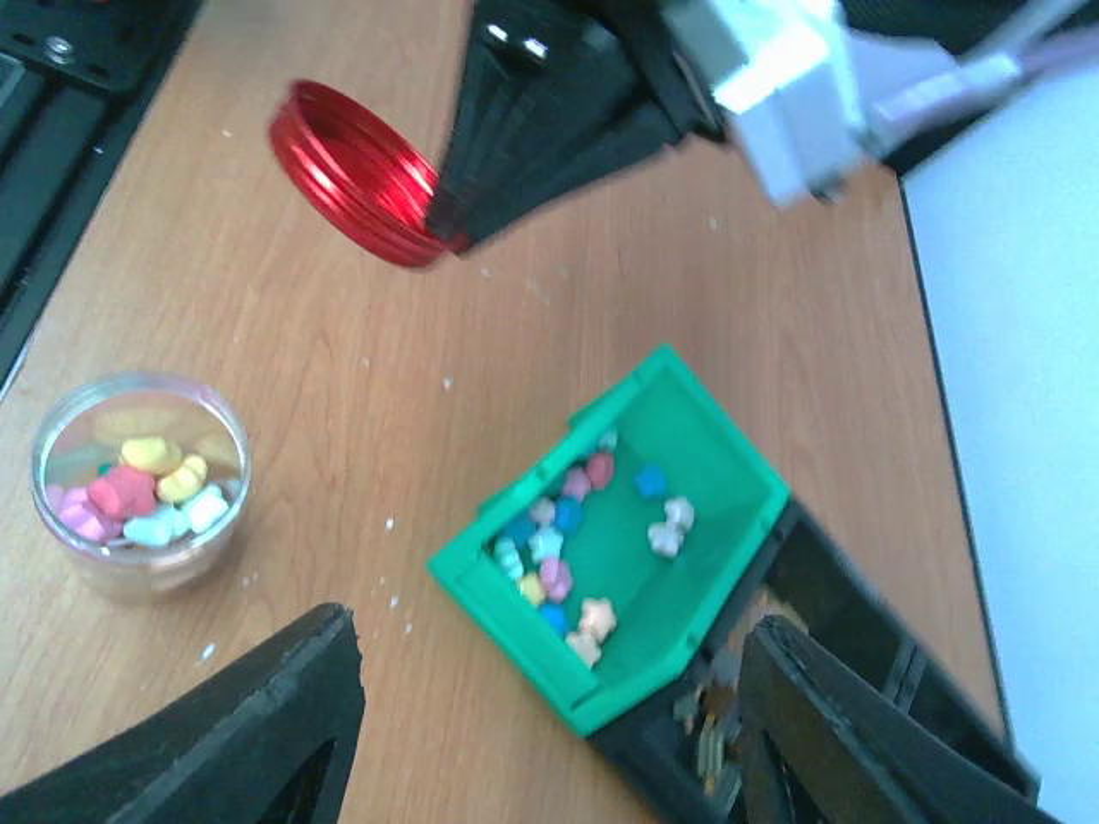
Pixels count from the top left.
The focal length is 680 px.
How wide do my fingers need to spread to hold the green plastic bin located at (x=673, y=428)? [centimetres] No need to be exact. About 12 centimetres across.
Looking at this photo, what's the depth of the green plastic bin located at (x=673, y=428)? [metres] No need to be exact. Estimated at 0.42 metres.
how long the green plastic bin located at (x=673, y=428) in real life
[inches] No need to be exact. Roughly 7 inches at its longest.
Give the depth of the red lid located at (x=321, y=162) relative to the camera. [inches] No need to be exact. About 7 inches.
